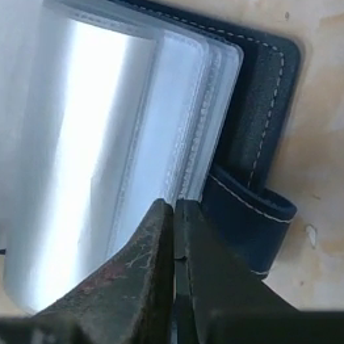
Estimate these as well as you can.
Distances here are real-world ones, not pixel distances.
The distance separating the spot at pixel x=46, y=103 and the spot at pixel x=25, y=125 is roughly 1.6 centimetres.
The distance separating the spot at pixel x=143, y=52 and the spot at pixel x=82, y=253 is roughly 6.4 centimetres.
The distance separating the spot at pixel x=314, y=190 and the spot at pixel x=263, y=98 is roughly 2.8 centimetres.
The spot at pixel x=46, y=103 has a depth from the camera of 16.3 centimetres.
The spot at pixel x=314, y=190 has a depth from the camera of 15.2 centimetres.
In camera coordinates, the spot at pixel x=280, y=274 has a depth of 16.3 centimetres.
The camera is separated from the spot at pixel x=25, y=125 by 17.5 centimetres.
